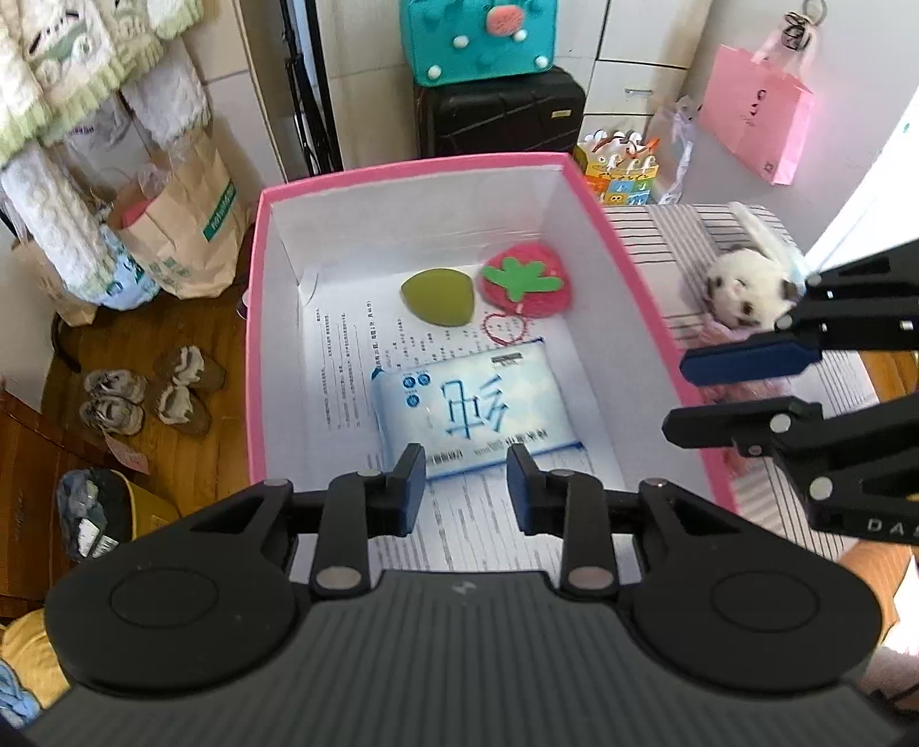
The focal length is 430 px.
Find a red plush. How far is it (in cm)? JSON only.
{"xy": [524, 281], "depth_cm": 30.3}
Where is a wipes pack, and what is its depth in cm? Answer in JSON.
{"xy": [467, 408], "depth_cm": 27.9}
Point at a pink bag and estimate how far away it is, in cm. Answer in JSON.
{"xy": [757, 107], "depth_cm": 70.8}
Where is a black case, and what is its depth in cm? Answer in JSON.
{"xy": [518, 112], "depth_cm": 77.8}
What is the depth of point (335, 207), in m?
0.263
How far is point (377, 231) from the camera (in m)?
0.293
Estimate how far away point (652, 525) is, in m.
0.079
